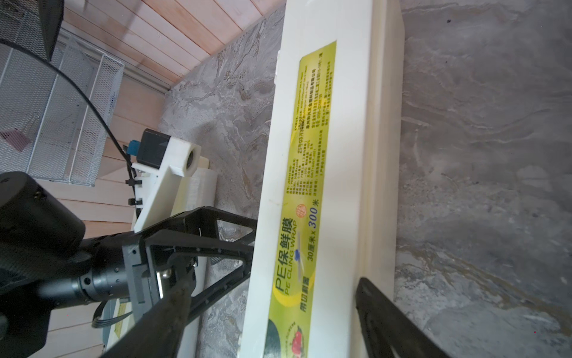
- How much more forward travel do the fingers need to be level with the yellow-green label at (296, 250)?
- 0.029 metres
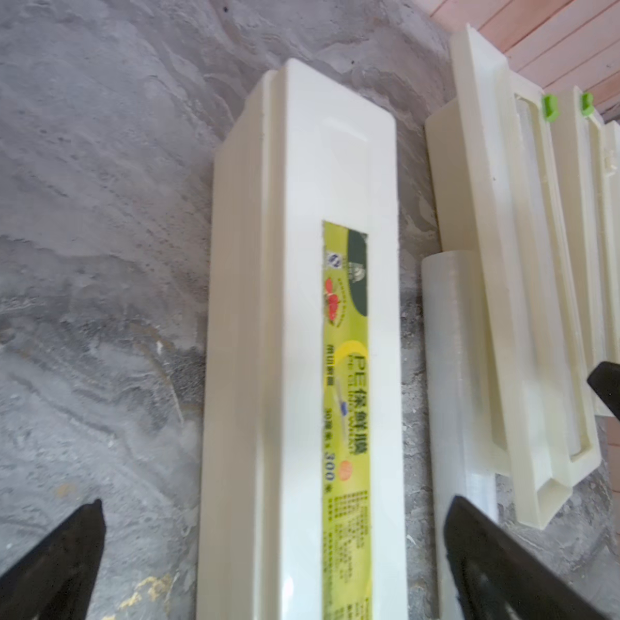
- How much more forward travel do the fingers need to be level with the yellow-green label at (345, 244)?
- 0.098 metres
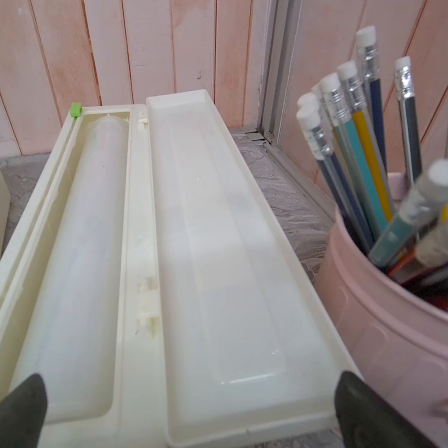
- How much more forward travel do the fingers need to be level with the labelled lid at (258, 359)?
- 0.026 metres
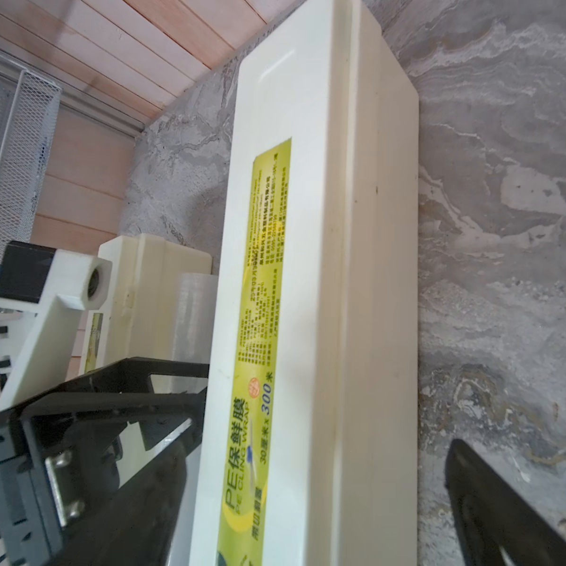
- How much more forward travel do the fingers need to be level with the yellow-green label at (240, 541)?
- 0.009 metres
